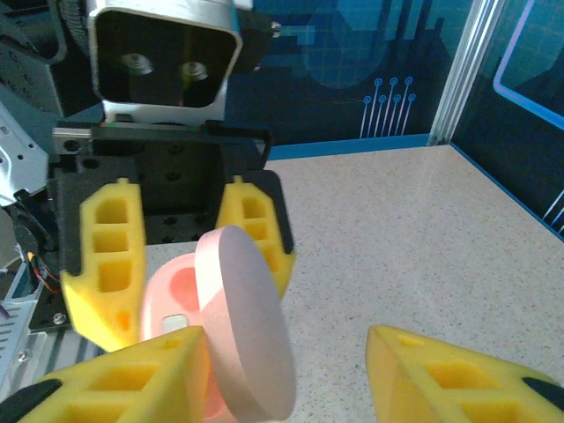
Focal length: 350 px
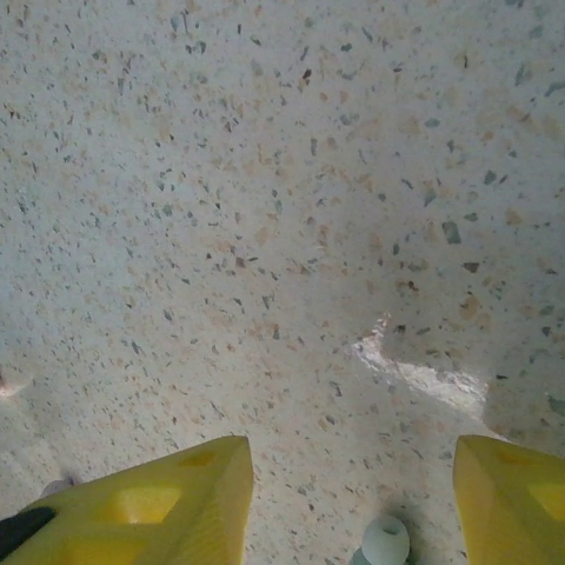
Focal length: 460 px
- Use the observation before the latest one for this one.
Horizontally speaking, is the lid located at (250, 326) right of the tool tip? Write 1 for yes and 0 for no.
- 0
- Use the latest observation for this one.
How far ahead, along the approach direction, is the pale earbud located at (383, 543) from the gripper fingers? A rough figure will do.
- 9 mm.
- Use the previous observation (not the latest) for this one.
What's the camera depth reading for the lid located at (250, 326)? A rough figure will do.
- 93 mm.
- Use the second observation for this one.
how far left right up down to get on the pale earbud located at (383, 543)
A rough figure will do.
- Right: 8 mm / down: 40 mm.
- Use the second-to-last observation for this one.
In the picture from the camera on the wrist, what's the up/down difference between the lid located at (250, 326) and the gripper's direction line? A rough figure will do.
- Up: 4 mm.
